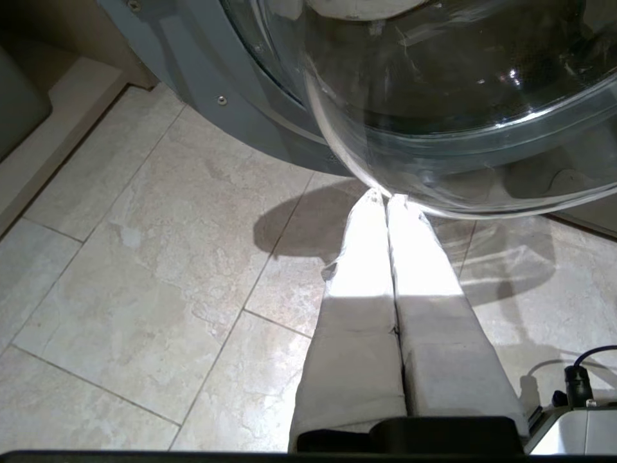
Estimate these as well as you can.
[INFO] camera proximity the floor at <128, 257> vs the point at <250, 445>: point at <250, 445>
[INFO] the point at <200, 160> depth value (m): 0.96
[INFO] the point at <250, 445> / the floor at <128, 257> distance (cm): 45
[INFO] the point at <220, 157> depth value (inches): 38
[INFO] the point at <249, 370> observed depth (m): 0.76
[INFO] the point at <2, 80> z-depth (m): 0.86
